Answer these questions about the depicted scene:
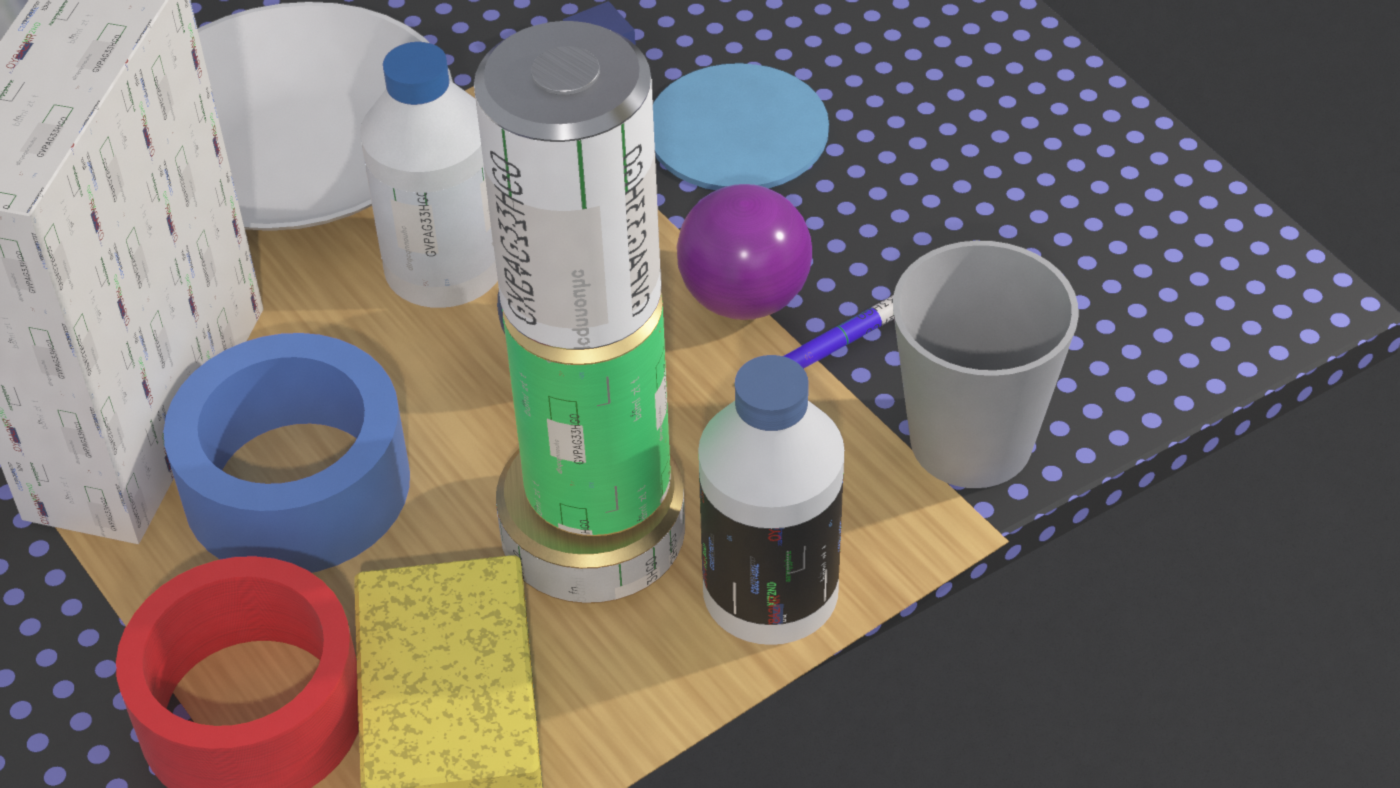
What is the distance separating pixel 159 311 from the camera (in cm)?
105.1

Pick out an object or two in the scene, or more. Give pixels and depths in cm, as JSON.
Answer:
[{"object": "ball", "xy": [744, 251], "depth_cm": 111.3}, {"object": "can", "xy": [593, 429], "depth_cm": 97.1}]

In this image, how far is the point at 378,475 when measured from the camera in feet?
3.44

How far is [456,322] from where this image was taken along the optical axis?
1165 millimetres

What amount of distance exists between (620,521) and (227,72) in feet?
1.34

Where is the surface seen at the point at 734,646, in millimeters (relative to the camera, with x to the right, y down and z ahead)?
(15, 112, 1032)

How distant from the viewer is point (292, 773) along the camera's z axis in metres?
0.97

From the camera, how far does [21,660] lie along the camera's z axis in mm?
1036

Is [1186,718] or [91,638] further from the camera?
[1186,718]

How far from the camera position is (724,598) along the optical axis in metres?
1.02

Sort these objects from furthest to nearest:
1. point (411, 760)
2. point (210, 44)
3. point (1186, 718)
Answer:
1. point (1186, 718)
2. point (210, 44)
3. point (411, 760)

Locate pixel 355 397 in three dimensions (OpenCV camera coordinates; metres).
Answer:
(-0.161, 0.002, 1.086)

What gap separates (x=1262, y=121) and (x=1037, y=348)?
1134 mm

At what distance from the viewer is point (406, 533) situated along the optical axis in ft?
3.54

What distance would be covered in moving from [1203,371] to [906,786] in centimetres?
62.5

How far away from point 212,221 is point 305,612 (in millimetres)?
203

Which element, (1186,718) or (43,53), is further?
(1186,718)

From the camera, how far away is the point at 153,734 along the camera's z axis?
0.95 m
